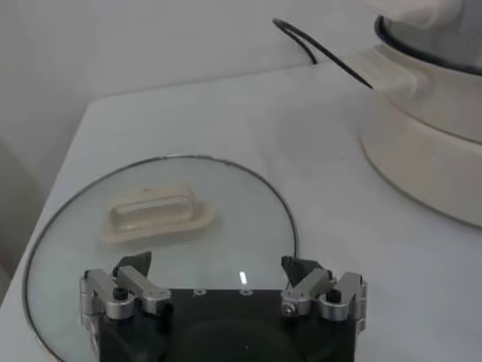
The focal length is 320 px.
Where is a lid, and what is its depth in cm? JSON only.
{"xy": [189, 208], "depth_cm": 30.8}
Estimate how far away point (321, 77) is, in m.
0.56
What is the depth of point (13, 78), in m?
0.57
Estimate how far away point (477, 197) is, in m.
0.27
